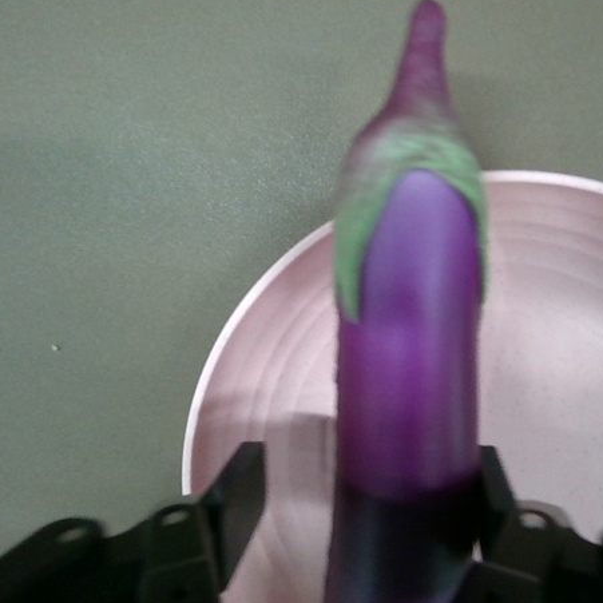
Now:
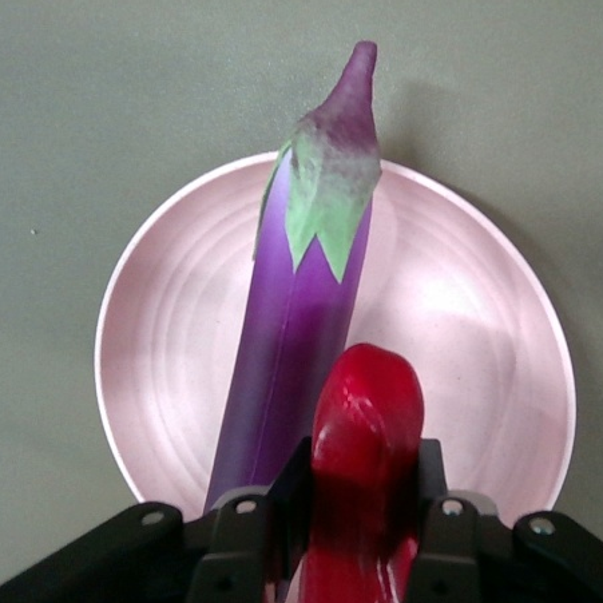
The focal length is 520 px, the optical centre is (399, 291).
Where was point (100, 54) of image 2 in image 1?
[128, 107]
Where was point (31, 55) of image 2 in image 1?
[32, 123]
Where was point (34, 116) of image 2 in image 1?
[42, 199]
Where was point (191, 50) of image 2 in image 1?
[250, 85]
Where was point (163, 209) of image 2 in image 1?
[259, 285]
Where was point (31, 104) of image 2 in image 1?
[37, 185]
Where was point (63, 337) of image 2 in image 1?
[110, 476]
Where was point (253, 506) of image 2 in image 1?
on the gripper
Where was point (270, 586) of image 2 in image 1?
on the gripper
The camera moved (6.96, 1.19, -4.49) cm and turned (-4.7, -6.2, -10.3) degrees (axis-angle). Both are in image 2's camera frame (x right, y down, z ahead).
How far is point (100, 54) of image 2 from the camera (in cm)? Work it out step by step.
Match in image 1: (128, 107)
Lens distortion: small
Corrected for the turn = (128, 107) rotated by (4.7, 6.2, 10.3) degrees = (227, 27)
Shift in x = 227 - 100 = 127 px
Pixels from centre = 227 - 399 = -172 px
Depth = (focal length * move right - pixels from centre * move ahead) / shift = (520 * 6.96 - (-172) * (-4.49)) / 127 = (3619.2 - 772.28) / 127 = 2846.92 / 127 = 22.4 cm
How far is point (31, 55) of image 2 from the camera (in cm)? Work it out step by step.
Match in image 1: (32, 123)
Lens distortion: small
Corrected for the turn = (32, 123) rotated by (4.7, 6.2, 10.3) degrees = (137, 30)
Shift in x = 137 - 31 = 106 px
Pixels from centre = 137 - 399 = -262 px
Depth = (focal length * move right - pixels from centre * move ahead) / shift = (520 * 6.96 - (-262) * (-4.49)) / 106 = (3619.2 - 1176.38) / 106 = 2442.82 / 106 = 23.0 cm
